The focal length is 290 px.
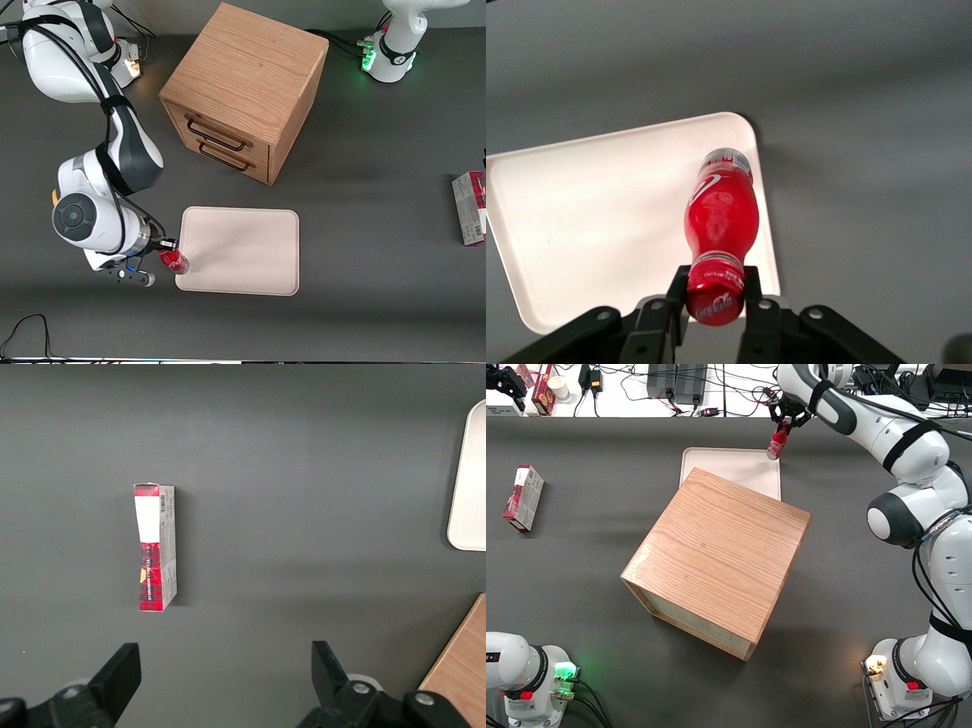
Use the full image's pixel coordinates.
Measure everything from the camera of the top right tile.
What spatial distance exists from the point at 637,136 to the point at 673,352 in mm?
287

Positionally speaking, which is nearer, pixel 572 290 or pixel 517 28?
pixel 517 28

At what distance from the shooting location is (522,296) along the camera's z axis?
1.359 ft

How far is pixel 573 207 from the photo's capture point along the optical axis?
0.384 metres

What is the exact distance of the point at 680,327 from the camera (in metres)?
0.124

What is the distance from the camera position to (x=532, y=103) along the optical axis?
361 mm

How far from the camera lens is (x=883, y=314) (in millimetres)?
380

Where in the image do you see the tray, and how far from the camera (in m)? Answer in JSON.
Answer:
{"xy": [584, 220], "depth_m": 0.386}

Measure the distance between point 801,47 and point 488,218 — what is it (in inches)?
17.98

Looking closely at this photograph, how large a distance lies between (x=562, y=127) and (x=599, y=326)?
0.337m

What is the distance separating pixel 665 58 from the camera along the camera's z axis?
0.338 meters

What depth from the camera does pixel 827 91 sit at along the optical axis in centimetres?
33.1

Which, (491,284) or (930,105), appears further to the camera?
(491,284)

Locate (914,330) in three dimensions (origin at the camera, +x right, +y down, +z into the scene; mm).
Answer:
(239, 196, 381)

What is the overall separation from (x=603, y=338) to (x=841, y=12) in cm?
35.9

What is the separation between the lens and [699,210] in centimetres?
18.1

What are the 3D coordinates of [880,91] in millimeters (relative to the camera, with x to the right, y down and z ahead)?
(167, -102, 326)
